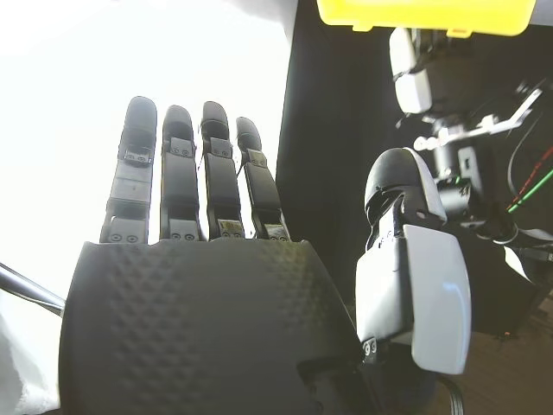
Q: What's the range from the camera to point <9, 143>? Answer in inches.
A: 11.7 in
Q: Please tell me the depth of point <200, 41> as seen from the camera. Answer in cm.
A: 42.2 cm
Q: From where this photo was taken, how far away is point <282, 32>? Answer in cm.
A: 52.1 cm
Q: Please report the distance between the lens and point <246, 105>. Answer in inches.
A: 20.8 in
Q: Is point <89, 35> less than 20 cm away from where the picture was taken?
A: Nope
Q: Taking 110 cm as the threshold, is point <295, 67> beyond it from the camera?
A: Nope
